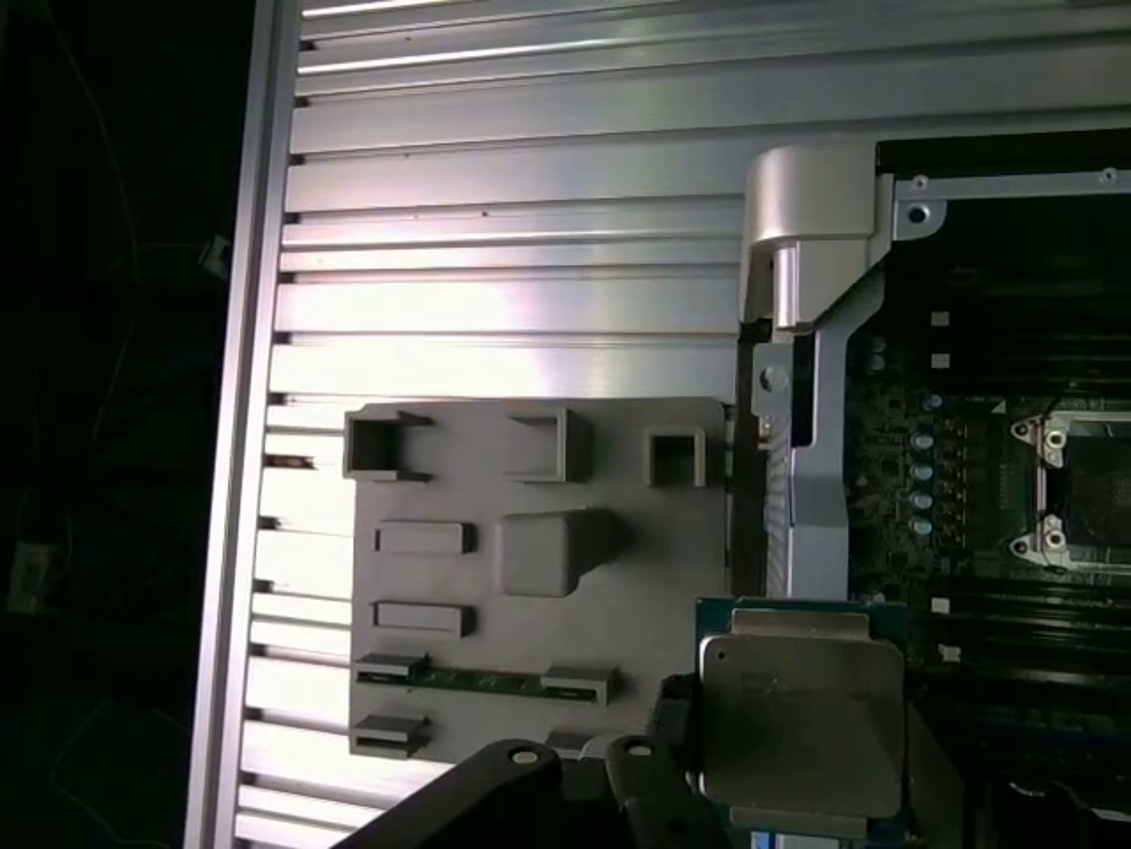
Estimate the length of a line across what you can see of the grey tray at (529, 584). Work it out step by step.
Physical size ≈ 20.3 cm
Opposite edges: (356, 583), (727, 575)
Apparent size = √((727 - 356)² + (583 - 575)²) = 371 px
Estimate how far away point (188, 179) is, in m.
1.427
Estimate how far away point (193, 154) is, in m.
1.426
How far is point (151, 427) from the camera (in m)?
1.421
